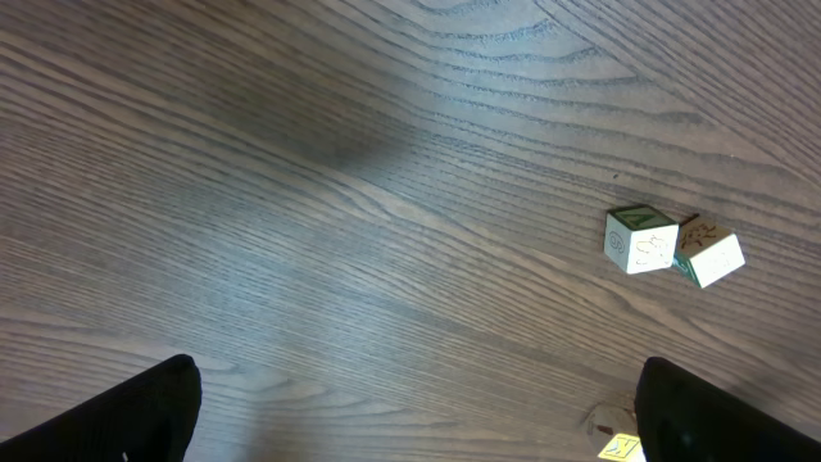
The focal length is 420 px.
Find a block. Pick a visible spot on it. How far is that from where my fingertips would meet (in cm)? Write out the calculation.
Where the fingertips would meet: at (408, 379), depth ≈ 9.5 cm
Block: at (639, 231), depth ≈ 24.5 cm
Forward = object depth − fingertip depth = 24.5 − 9.5 = 15.0 cm
Right of the fingertips ≈ 13.5 cm
Down from the fingertips ≈ -3.4 cm
Straight-line distance = √(forward² + right² + down²) = √(15.0² + 13.5² + (-3.4)²) = 20.5 cm
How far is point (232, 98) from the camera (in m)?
0.214
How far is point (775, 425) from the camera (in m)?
0.065
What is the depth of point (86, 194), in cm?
22.7
